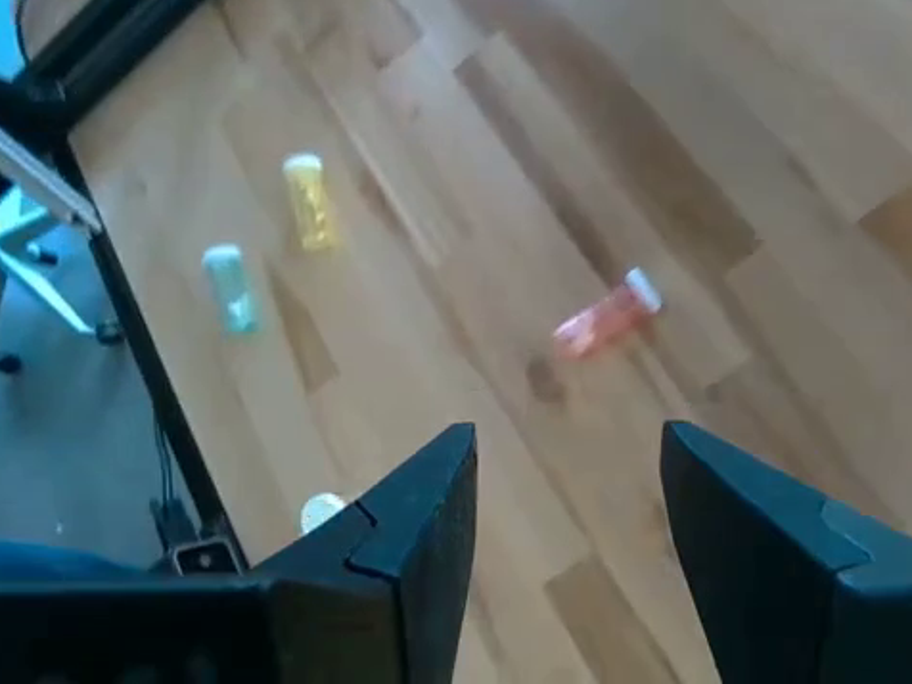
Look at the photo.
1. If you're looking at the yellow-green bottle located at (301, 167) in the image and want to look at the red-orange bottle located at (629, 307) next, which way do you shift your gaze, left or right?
right
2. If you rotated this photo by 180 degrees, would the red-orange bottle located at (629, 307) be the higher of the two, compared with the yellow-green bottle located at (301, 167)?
yes
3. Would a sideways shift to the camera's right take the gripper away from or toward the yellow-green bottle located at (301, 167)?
away from
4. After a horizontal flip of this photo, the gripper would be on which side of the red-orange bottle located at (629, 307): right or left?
right
